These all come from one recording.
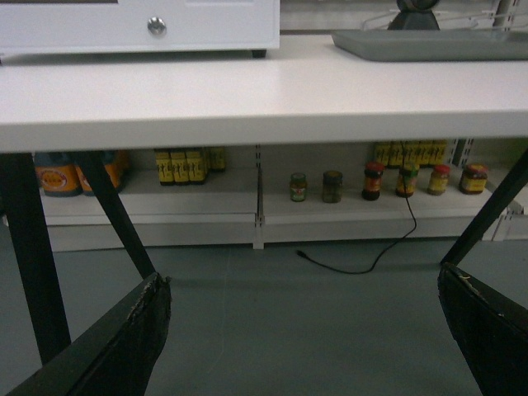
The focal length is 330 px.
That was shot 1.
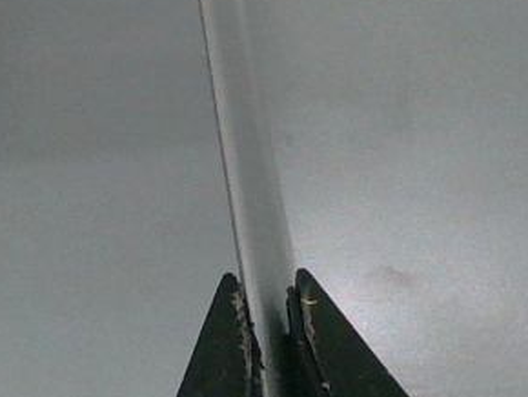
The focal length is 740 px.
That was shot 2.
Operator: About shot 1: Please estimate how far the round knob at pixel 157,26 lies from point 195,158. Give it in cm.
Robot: 91.3
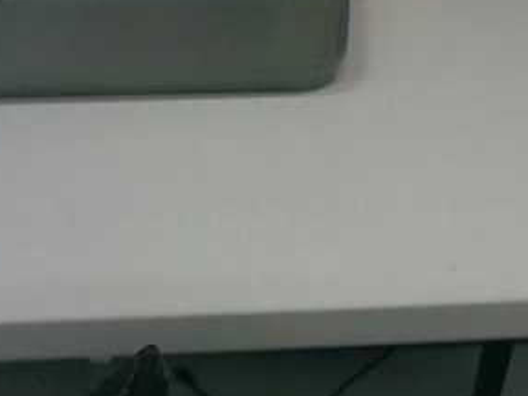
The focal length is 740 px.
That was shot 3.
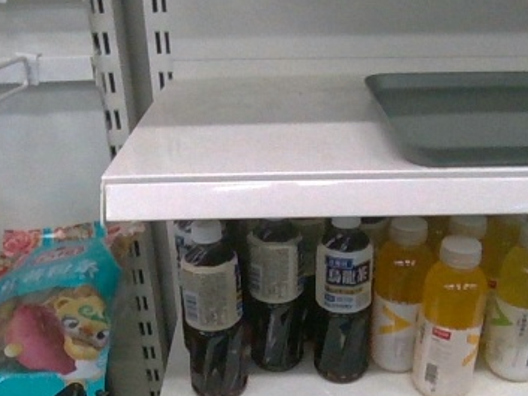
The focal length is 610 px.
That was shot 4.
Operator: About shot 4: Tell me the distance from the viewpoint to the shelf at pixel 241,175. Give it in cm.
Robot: 48.4
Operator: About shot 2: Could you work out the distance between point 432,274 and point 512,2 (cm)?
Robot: 6.1
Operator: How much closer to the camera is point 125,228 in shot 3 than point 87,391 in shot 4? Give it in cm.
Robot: 20.8
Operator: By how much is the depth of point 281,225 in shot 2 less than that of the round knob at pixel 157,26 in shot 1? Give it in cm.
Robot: 27.8
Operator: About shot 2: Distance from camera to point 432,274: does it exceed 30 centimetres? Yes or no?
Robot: No.
